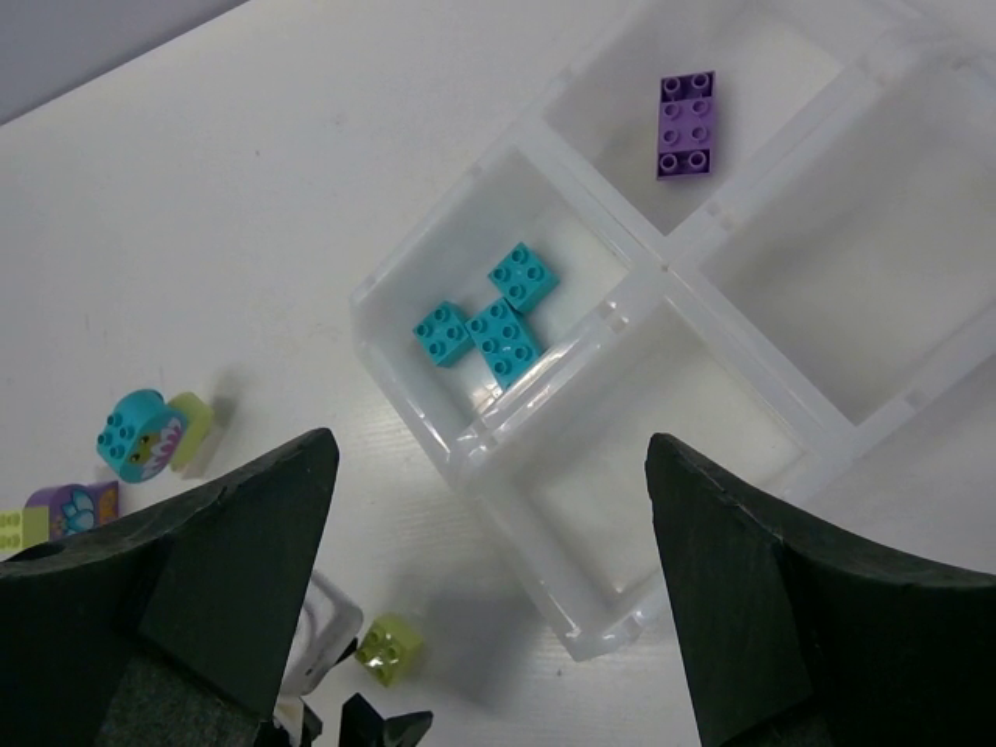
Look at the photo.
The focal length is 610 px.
If we cropped this photo down to only its left half, would the long purple lego at (687, 123) still be in it?
Answer: no
If the picture loses rows of pixels from its top, does the long purple lego at (687, 123) outlast the lime green brick at (389, 649)?
Answer: no
If pixels are streamed from the bottom row upward, does the lime green brick at (389, 649) arrive before the cyan-topped brick at (520, 276)?
Answer: yes
If the long purple lego at (687, 123) slid into the lime green brick at (389, 649), which way would the lime green brick at (389, 649) get knocked from the camera's view, left or right?
Answer: left
